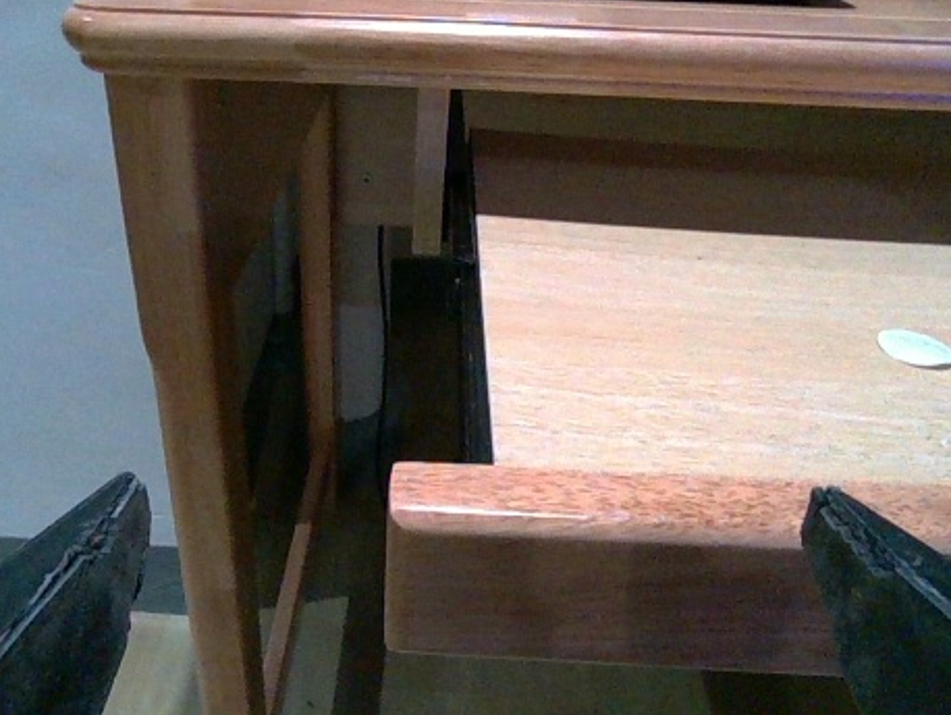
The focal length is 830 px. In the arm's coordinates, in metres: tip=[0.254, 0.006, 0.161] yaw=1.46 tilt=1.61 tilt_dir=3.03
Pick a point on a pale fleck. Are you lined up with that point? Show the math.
Pale fleck: pixel (916, 350)
Going straight down, the gripper lands: below the image
Error right in the image ≈ 0.170 m
Error up in the image ≈ 0.167 m
Image right, in the arm's axes = (cos(yaw), sin(yaw)) = (cos(1.46), sin(1.46)) = (0.111, 0.994)
Image up, in the arm's axes = (-sin(yaw), cos(yaw)) = (-0.994, 0.111)
Move = error right * image right + error up * image up = 0.170 * (0.111, 0.994) + 0.167 * (-0.994, 0.111) = (-0.147, 0.188) m
New position = tip + move = (0.254, 0.006) + (-0.147, 0.188) = (0.107, 0.194) m
Length of the move = sqrt((-0.147)^2 + 0.188^2) = 0.239 m
Lined up (within 0.02 m)? 0.239 >= 0.02, so no
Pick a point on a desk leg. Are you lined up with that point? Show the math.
Desk leg: pixel (185, 412)
Going straight down, the gripper lands: below the image
Error right in the image ≈ -0.115 m
Error up in the image ≈ 0.282 m
Image right, in the arm's axes = (cos(yaw), sin(yaw)) = (cos(1.46), sin(1.46)) = (0.111, 0.994)
Image up, in the arm's axes = (-sin(yaw), cos(yaw)) = (-0.994, 0.111)
Move = error right * image right + error up * image up = -0.115 * (0.111, 0.994) + 0.282 * (-0.994, 0.111) = (-0.293, -0.083) m
New position = tip + move = (0.254, 0.006) + (-0.293, -0.083) = (-0.039, -0.077) m
Length of the move = sqrt((-0.293)^2 + (-0.083)^2) = 0.305 m
Lined up (within 0.02 m)? 0.305 >= 0.02, so no
